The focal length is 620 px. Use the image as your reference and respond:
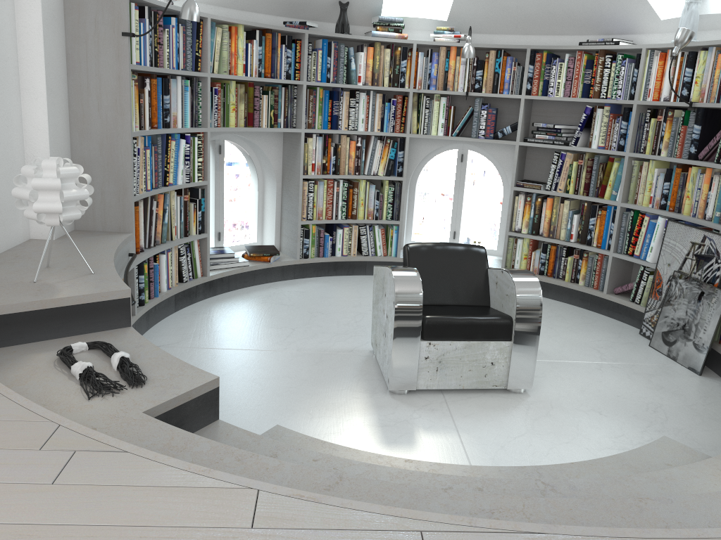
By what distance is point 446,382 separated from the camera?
3398mm

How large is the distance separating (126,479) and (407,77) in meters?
4.50

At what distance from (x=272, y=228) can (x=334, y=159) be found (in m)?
0.84

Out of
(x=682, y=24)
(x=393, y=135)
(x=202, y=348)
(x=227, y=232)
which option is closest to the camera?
(x=202, y=348)

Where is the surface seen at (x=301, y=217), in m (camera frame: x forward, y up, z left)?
(5.29, 0.29, 0.50)

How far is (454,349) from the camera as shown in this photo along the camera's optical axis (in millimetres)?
3358

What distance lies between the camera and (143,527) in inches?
48.7

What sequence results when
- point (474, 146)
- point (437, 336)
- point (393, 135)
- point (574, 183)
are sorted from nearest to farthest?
point (437, 336)
point (574, 183)
point (393, 135)
point (474, 146)

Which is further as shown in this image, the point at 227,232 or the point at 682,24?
the point at 227,232

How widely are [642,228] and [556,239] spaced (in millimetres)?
749

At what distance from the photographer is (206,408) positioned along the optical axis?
2.27 m

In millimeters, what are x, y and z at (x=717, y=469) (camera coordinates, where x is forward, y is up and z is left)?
(2215, -775, -1266)

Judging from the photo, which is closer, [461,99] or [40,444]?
[40,444]

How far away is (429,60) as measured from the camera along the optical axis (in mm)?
5294

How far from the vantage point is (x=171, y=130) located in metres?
4.10

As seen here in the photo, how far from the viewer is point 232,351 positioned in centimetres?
381

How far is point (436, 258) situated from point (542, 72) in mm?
2216

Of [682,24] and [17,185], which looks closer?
[17,185]

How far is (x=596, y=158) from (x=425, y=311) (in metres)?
2.33

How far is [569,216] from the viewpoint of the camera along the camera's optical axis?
5085 millimetres

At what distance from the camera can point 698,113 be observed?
4.19 m

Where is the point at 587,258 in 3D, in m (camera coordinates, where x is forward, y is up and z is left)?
(5.07, -0.06, -1.84)

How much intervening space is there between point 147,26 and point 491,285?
2.58 m
